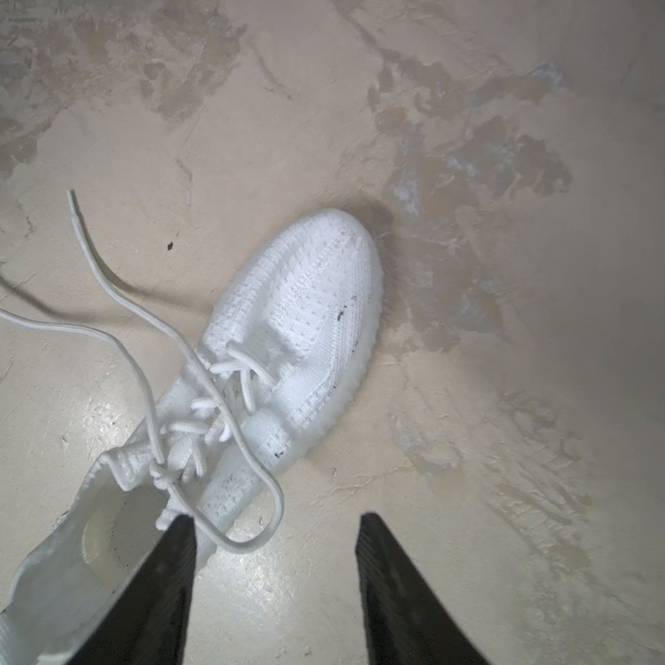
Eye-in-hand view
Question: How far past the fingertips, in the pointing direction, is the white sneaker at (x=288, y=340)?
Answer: Around 11.9 cm

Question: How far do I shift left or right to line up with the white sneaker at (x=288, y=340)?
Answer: 0.9 cm right

